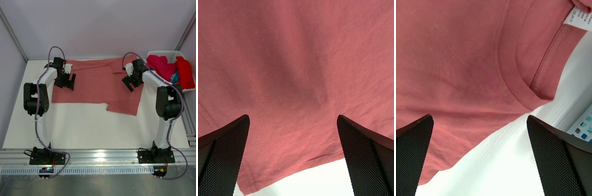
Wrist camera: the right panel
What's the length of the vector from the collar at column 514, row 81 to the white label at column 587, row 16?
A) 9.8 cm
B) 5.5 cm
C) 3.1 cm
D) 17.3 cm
A)
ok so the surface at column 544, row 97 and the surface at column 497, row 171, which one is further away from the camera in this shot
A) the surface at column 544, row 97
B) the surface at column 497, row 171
B)
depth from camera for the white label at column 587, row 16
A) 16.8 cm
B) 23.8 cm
A)
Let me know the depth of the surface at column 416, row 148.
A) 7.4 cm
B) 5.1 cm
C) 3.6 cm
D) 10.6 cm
D)
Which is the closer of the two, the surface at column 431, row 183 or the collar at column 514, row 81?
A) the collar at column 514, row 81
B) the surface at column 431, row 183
A)
